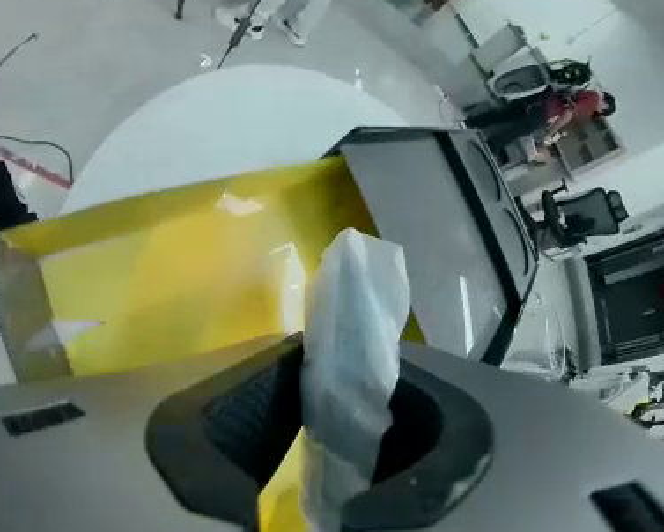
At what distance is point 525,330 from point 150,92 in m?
2.78

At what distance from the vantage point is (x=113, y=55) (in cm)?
65.7

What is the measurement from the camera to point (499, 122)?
1.94 m

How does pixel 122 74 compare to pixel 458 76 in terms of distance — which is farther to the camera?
pixel 458 76

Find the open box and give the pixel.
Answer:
(169,268)

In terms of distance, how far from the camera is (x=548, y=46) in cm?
202.8

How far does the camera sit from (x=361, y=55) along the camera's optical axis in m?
1.52

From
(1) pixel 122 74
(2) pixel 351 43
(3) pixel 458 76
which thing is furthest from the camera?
(3) pixel 458 76

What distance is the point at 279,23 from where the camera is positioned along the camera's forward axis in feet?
3.67

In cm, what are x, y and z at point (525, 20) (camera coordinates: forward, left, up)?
(221.5, -285.0, 325.8)

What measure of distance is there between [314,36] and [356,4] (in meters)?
0.82

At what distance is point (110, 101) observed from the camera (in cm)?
66.7

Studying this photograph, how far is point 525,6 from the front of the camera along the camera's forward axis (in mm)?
2169

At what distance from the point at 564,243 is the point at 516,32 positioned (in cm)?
262.9

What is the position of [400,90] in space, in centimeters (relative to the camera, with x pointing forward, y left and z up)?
(168.3, -53.8, 129.9)

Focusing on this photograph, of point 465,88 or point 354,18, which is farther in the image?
point 465,88

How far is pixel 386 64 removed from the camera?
1683 millimetres

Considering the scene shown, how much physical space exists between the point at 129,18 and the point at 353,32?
159.2 centimetres
